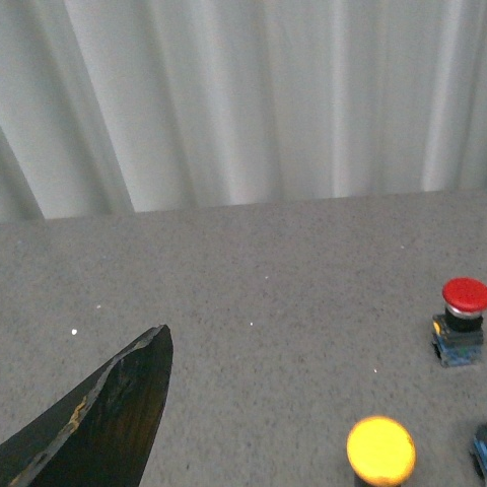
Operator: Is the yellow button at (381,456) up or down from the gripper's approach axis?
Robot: down
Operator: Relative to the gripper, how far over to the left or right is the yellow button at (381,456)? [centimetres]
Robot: right 4
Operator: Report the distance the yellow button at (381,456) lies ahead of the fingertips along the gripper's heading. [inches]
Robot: 2
